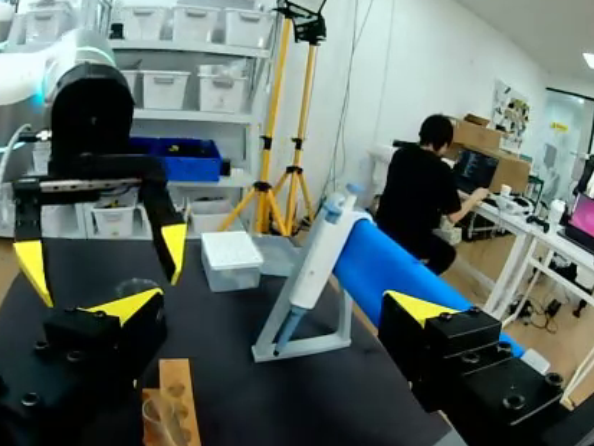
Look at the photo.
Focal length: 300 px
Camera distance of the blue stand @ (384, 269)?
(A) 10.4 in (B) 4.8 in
A
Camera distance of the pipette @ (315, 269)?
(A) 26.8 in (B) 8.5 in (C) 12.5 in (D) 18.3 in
C
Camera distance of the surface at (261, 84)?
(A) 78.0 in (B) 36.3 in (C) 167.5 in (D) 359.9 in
A
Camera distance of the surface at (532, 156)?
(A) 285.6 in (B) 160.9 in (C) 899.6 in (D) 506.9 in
B
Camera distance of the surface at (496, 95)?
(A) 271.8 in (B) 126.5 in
B
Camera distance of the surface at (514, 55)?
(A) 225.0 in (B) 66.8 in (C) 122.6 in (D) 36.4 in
C
